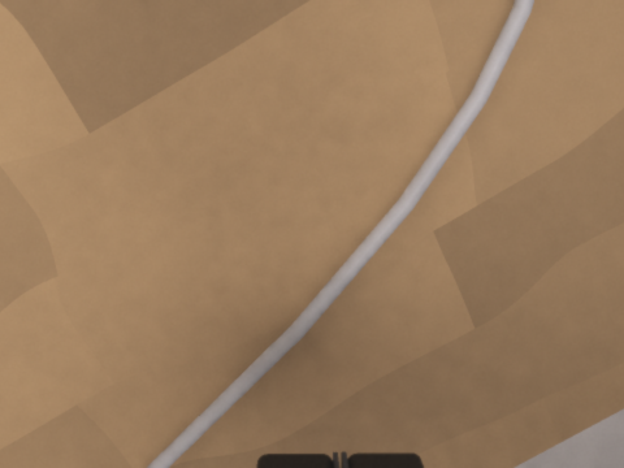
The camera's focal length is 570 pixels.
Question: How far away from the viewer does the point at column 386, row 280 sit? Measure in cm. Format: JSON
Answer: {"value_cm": 22.0}

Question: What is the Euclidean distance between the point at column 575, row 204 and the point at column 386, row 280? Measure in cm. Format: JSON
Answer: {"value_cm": 7.8}

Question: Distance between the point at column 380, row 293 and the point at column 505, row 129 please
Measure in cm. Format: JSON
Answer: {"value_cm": 7.6}

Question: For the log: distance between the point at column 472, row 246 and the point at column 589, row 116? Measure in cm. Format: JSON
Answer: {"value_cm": 6.3}

